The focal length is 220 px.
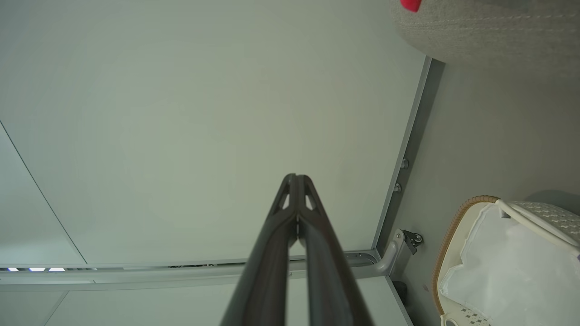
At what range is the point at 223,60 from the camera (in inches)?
21.74

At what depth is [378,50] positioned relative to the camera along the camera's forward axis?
0.56 meters

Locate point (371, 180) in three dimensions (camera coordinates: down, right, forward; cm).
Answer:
(6.2, 27.9, 76.0)

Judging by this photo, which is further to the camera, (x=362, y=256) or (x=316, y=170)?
(x=362, y=256)

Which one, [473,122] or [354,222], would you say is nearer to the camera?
[473,122]

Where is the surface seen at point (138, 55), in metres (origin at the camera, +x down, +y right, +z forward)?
(-0.261, -0.365, 0.524)

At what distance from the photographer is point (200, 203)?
742 millimetres

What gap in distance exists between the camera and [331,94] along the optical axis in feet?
2.00

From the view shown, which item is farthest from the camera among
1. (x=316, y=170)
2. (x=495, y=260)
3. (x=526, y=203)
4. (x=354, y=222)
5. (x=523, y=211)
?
(x=354, y=222)

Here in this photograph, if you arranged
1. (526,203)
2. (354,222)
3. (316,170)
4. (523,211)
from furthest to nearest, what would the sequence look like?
(354,222) > (316,170) > (526,203) > (523,211)

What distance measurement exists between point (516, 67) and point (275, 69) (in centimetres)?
48.1

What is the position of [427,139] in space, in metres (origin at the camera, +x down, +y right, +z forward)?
(-0.073, 0.433, 0.694)

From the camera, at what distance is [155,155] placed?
64.8 centimetres

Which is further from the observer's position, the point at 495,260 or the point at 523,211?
the point at 495,260

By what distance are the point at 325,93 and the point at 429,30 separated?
378mm

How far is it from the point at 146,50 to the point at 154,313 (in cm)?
78.3

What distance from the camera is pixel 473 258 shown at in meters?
0.43

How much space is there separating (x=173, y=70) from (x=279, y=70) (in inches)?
10.50

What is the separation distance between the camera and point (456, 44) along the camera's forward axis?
214 mm

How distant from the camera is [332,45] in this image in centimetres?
55.1

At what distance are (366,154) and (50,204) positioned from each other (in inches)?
41.06

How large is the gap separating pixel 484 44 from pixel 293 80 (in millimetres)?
447

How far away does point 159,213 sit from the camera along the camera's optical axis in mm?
750
